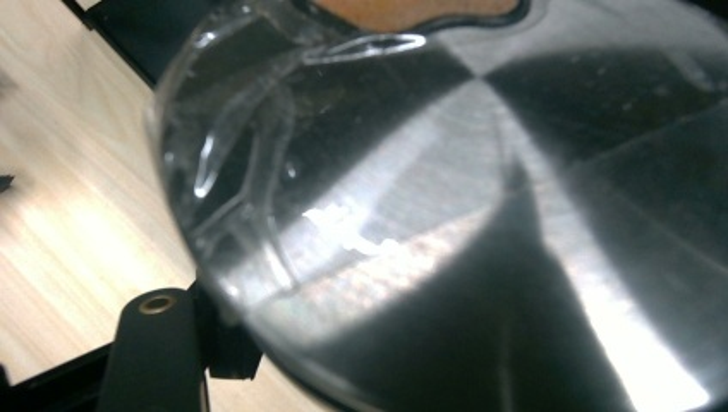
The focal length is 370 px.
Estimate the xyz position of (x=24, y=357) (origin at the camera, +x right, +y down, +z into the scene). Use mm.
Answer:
(-208, 93, 229)

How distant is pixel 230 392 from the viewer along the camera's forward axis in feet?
0.837

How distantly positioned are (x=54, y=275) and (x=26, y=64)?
14.9 centimetres

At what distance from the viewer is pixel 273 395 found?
258mm

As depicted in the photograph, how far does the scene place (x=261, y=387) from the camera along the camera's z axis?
25.8 cm

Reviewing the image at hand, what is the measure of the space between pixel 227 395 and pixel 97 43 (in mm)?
266

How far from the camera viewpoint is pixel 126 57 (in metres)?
0.259

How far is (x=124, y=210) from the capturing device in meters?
0.249

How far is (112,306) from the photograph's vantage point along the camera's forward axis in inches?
9.45

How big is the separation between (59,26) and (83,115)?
0.231ft

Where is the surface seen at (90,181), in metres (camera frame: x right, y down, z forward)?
(-0.184, -0.018, 0.249)

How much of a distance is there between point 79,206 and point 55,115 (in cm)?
6.7

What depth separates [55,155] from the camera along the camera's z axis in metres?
0.249

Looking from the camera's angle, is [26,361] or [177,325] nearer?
[177,325]

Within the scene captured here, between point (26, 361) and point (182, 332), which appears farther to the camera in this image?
point (26, 361)

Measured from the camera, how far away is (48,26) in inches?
10.38
